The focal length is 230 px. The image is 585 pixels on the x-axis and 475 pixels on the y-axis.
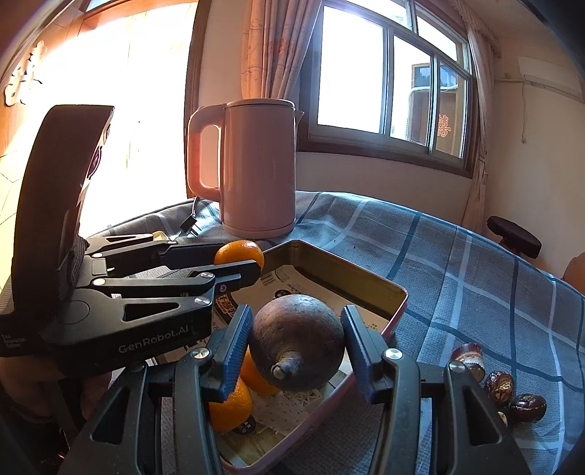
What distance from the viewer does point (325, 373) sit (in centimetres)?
9.1

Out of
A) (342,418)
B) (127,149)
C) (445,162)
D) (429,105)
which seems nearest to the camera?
(342,418)

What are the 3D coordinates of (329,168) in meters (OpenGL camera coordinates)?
(0.184, 0.448, -1.146)

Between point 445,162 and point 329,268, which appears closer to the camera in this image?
point 329,268

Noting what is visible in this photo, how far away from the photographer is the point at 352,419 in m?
0.125

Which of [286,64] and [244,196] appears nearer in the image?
[244,196]

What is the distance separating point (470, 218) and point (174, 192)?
247.4cm

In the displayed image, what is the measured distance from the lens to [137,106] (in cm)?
69.0

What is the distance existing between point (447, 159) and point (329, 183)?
1242 millimetres

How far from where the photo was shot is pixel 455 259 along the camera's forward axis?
28.3 centimetres

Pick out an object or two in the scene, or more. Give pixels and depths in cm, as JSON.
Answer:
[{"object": "purple round fruit", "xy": [297, 341], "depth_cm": 8.9}]

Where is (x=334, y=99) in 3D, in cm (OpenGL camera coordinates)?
(22.4, 86.4, -104.5)

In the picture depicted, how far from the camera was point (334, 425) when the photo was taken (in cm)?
12.1

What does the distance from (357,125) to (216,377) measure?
1436mm

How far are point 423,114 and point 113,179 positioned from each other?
2.075 meters

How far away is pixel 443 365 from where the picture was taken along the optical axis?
15.8 centimetres

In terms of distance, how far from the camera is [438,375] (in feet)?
0.205

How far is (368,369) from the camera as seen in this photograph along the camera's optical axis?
0.069 metres
